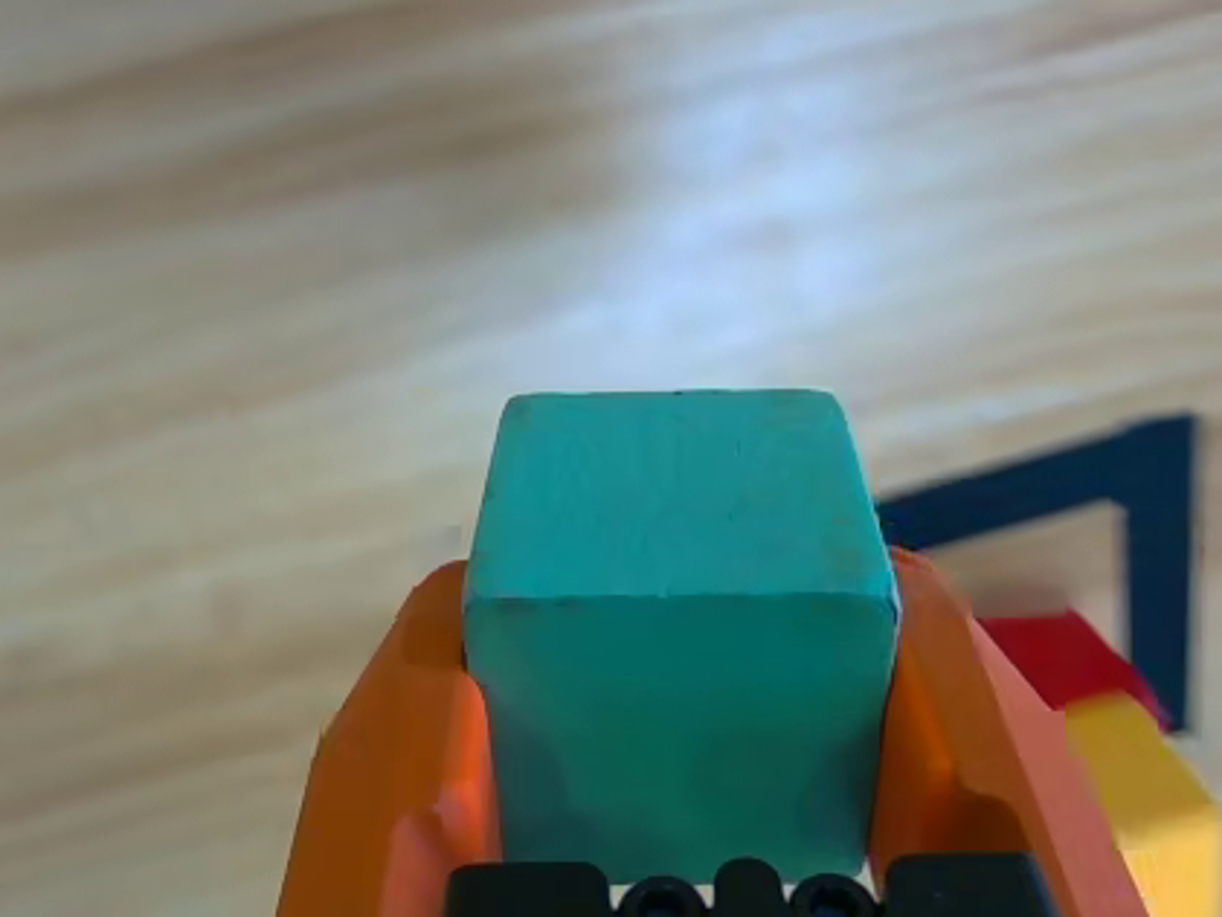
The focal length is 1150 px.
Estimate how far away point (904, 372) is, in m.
0.255
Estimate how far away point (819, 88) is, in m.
0.224
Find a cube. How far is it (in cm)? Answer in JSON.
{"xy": [680, 628], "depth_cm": 11.0}
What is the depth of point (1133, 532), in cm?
28.2
